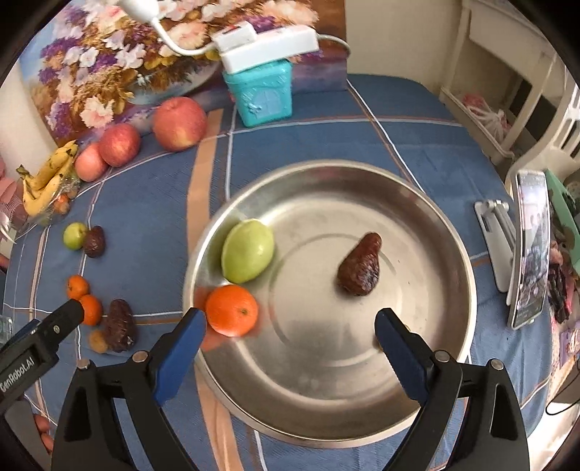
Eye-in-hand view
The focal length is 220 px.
What's the distance from my viewpoint to the steel bowl located at [362, 383]? [metres] -> 0.142
Which is nearer to us in this shot, the surface at [364, 202] or the orange located at [232, 314]? -> orange located at [232, 314]
Please tell me the depth of the surface at [329, 409] as seen from the camera. [metres] -> 0.132
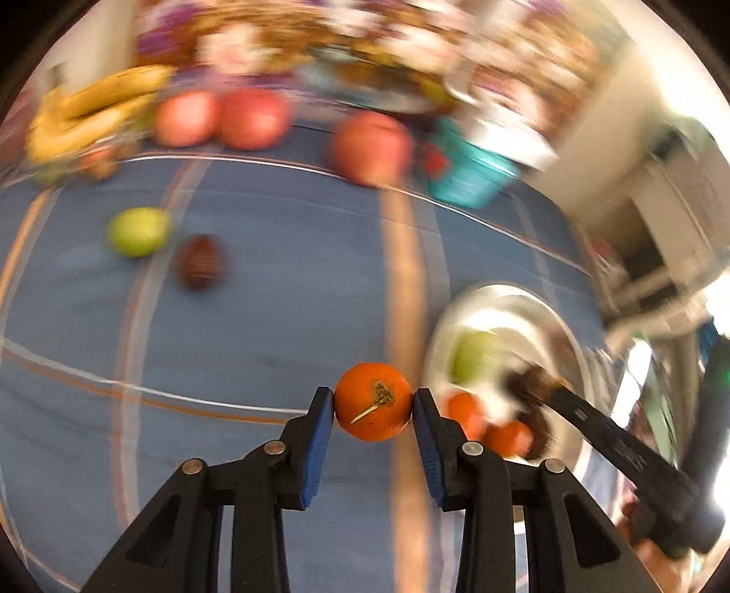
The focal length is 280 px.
What's the distance from my viewpoint to the teal box located at [468, 176]? [metres] -> 0.254
Which is nearer to us in this shot, the dark wrinkled fruit located at [200, 262] or the silver plate located at [555, 319]? -> dark wrinkled fruit
Please tell me the depth of the orange tangerine located at [373, 402] as seen from the camera. [metres] -> 0.105
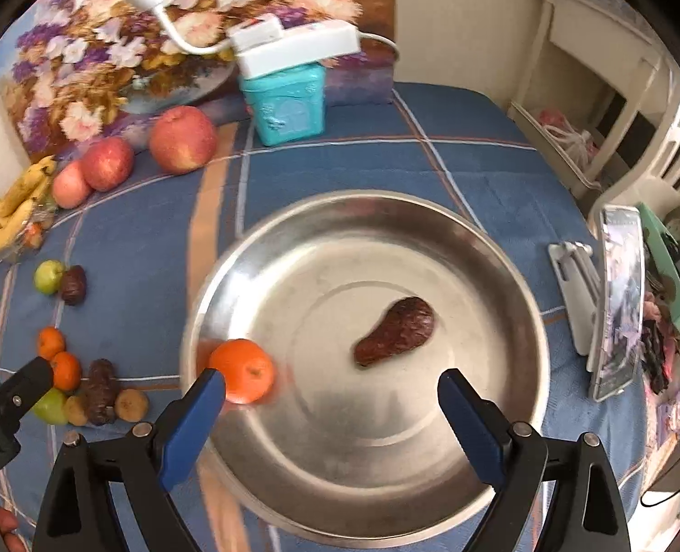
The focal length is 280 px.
What's the distance from my viewpoint to the tangerine located at [244, 370]? [metres] -> 0.139
Which is nearer to us in this shot, the surface at [150, 86] or the brown scaly fruit located at [397, 332]? -> brown scaly fruit located at [397, 332]
Please tell me the depth of the teal tin located at [285, 104] as seen from the camera. [metres] -> 0.229
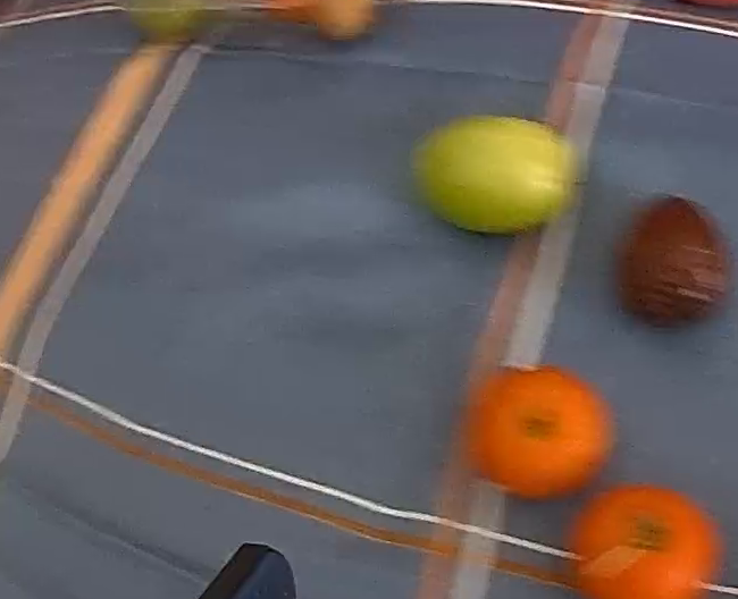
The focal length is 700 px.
What's the distance from my viewpoint to the surface at [402, 24]? [metres] -> 0.294
Which is nearer to us in this shot, the surface at [50, 397] or the surface at [449, 467]? -> surface at [449, 467]
Please tell me the depth of the surface at [250, 498] as seen from the camera. [metres] -> 0.210
